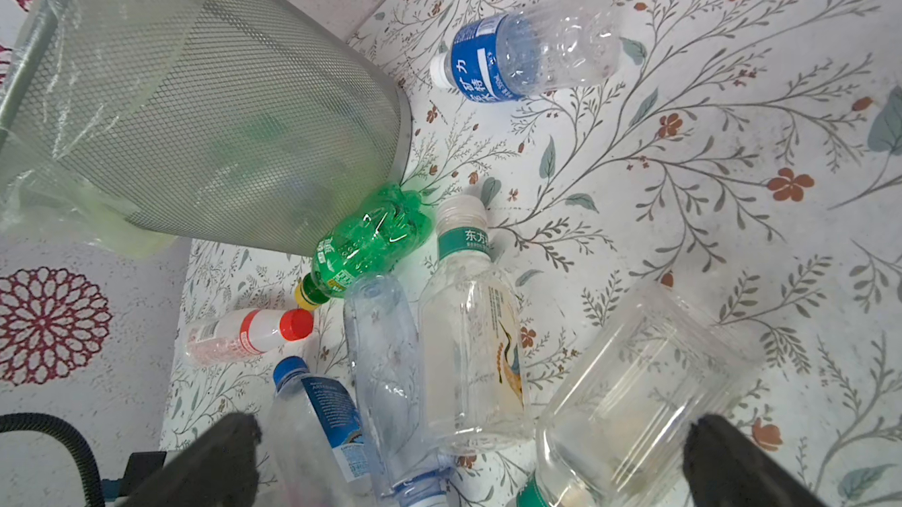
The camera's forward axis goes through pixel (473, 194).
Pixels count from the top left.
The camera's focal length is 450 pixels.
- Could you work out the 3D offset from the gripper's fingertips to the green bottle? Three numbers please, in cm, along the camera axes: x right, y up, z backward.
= (-8.0, 1.4, -29.8)
